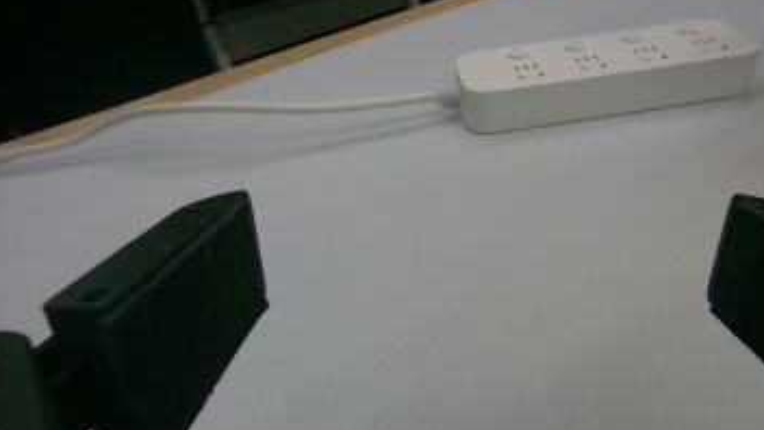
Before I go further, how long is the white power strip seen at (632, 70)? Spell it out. Twenty centimetres
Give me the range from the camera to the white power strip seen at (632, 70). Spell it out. Thirty centimetres
